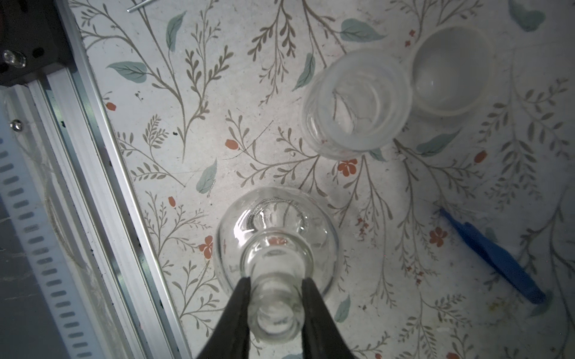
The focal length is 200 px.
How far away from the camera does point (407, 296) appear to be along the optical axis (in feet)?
0.546

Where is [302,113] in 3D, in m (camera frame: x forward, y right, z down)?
(0.154, 0.020, -0.044)

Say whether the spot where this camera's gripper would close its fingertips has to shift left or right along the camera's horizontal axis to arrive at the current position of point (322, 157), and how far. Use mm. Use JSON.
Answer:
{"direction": "right", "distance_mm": 37}

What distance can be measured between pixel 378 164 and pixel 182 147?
15.6 cm

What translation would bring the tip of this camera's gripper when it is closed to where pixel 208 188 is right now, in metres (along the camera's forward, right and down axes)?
(0.075, -0.056, -0.039)

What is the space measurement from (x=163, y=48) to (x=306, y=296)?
186 mm

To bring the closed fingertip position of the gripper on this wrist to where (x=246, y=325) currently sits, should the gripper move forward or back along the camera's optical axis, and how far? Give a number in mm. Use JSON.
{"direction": "back", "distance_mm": 28}

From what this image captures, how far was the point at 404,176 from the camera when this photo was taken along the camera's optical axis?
153 mm

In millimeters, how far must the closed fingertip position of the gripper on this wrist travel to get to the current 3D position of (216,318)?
130

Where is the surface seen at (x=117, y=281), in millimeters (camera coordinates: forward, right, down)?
(194, -154, 97)

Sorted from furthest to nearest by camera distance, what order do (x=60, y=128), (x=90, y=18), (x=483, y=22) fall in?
(x=60, y=128)
(x=90, y=18)
(x=483, y=22)

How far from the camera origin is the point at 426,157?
15.0 centimetres

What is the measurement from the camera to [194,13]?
0.494 ft

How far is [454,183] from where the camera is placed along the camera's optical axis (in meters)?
0.151

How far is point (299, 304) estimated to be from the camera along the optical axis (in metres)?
0.078

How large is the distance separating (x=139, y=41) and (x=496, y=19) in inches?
10.05

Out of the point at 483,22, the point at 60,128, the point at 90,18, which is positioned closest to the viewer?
the point at 483,22

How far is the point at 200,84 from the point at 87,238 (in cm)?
17.3

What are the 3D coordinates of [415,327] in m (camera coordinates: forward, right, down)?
(0.169, 0.117, 0.121)

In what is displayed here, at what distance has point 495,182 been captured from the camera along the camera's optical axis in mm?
148

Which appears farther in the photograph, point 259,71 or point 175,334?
point 175,334

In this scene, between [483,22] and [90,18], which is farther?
[90,18]

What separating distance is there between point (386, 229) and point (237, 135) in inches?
5.43

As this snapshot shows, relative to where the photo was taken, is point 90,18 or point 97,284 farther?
point 97,284

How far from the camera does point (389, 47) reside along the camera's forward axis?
142mm

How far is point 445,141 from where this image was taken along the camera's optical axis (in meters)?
0.147

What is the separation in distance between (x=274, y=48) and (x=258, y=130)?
0.058 metres
